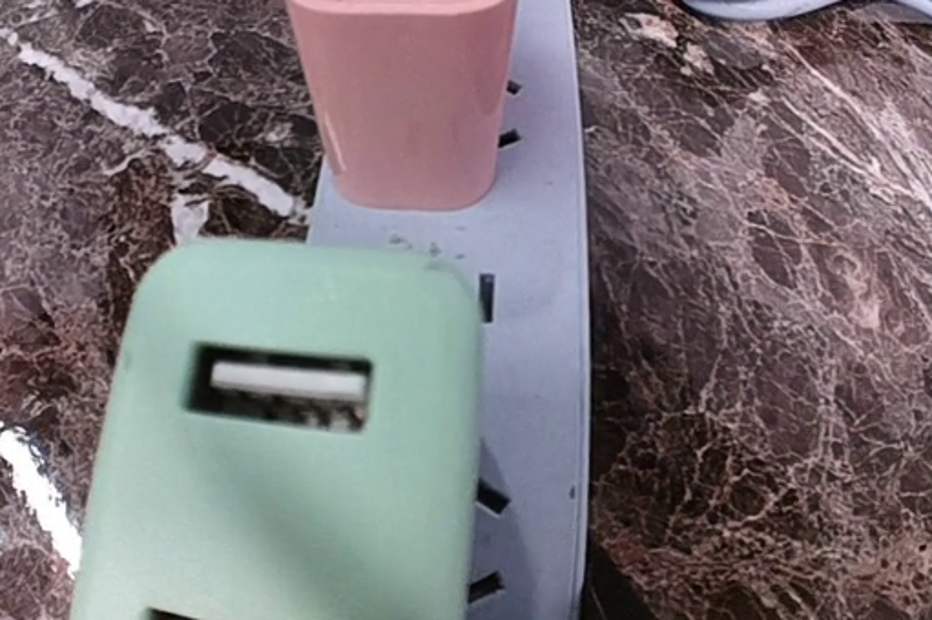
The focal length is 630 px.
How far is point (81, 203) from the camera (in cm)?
13.1
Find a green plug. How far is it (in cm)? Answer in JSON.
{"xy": [283, 476], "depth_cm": 5.0}
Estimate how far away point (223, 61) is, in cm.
15.0
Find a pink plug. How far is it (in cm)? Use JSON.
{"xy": [402, 19], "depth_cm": 6.5}
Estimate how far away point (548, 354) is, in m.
0.09
